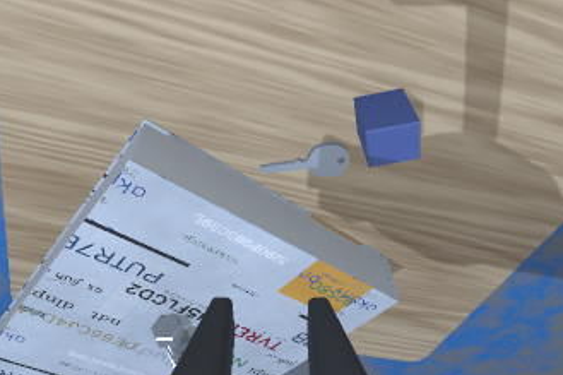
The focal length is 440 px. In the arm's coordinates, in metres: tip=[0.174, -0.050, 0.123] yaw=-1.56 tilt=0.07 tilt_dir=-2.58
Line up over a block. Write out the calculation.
Block: at (387, 127)
Spot straight below the gripper: (263, 94)
Error right in the picture ≈ 0.051 m
Error up in the picture ≈ -0.002 m
Picture right, in the arm's axes = (cos(yaw), sin(yaw)) = (cos(-1.56), sin(-1.56)) = (0.011, -1.000)
Picture up, in the arm's axes = (-sin(yaw), cos(yaw)) = (1.000, 0.011)
Move = error right · picture right + error up · picture up = 0.051 · (0.011, -1.000) + (-0.002) · (1.000, 0.011) = (-0.001, -0.051) m
Target = tip + move = (0.174, -0.050) + (-0.001, -0.051) = (0.173, -0.101) m
Length of the move = √((-0.001)² + (-0.051)²) = 0.051 m
Lined up to begin with (within 0.02 m)? 0.051 ≥ 0.02, so no
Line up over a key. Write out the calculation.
Key: at (317, 161)
Spot straight below the gripper: (263, 94)
Error right in the picture ≈ 0.027 m
Error up in the picture ≈ -0.038 m
Picture right, in the arm's axes = (cos(yaw), sin(yaw)) = (cos(-1.56), sin(-1.56)) = (0.011, -1.000)
Picture up, in the arm's axes = (-sin(yaw), cos(yaw)) = (1.000, 0.011)
Move = error right · picture right + error up · picture up = 0.027 · (0.011, -1.000) + (-0.038) · (1.000, 0.011) = (-0.038, -0.027) m
Target = tip + move = (0.174, -0.050) + (-0.038, -0.027) = (0.136, -0.077) m
Length of the move = √((-0.038)² + (-0.027)²) = 0.047 m
Lined up to begin with (within 0.02 m)? 0.047 ≥ 0.02, so no
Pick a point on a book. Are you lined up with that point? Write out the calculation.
Book: at (171, 266)
Spot straight below the gripper: (263, 94)
Error right in the picture ≈ -0.050 m
Error up in the picture ≈ -0.079 m
Picture right, in the arm's axes = (cos(yaw), sin(yaw)) = (cos(-1.56), sin(-1.56)) = (0.011, -1.000)
Picture up, in the arm's axes = (-sin(yaw), cos(yaw)) = (1.000, 0.011)
Move = error right · picture right + error up · picture up = -0.050 · (0.011, -1.000) + (-0.079) · (1.000, 0.011) = (-0.080, 0.049) m
Target = tip + move = (0.174, -0.050) + (-0.080, 0.049) = (0.094, -0.001) m
Length of the move = √((-0.080)² + 0.049²) = 0.094 m
Lined up (within 0.02 m)? 0.094 ≥ 0.02, so no
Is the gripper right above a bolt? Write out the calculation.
Bolt: at (170, 336)
Spot straight below the gripper: (263, 94)
Error right in the picture ≈ -0.054 m
Error up in the picture ≈ -0.121 m
Picture right, in the arm's axes = (cos(yaw), sin(yaw)) = (cos(-1.56), sin(-1.56)) = (0.011, -1.000)
Picture up, in the arm's axes = (-sin(yaw), cos(yaw)) = (1.000, 0.011)
Move = error right · picture right + error up · picture up = -0.054 · (0.011, -1.000) + (-0.121) · (1.000, 0.011) = (-0.122, 0.053) m
Target = tip + move = (0.174, -0.050) + (-0.122, 0.053) = (0.052, 0.003) m
Length of the move = √((-0.122)² + 0.053²) = 0.133 m
Lined up (within 0.02 m)? 0.133 ≥ 0.02, so no
